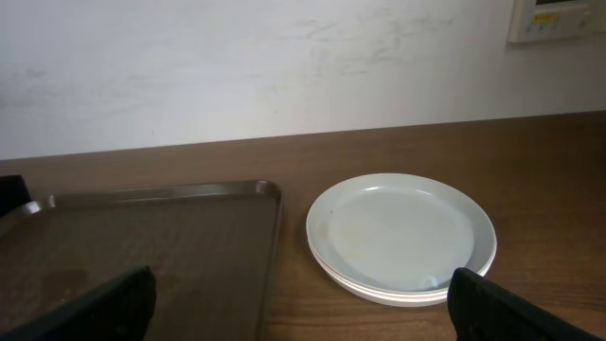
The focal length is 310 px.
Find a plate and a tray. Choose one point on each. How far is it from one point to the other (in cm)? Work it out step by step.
Plate: at (399, 228), depth ≈ 34.2 cm
Tray: at (196, 230), depth ≈ 38.7 cm
Gap across the image ≈ 24.1 cm
Depth gap = 38.7 - 34.2 = 4.5 cm
Total distance = √(gap across the image² + depth gap²) = √(24.1² + 4.5²) = 24.5 cm
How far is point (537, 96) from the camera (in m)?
0.57
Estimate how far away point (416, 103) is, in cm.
58.7
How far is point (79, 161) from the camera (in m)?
0.62
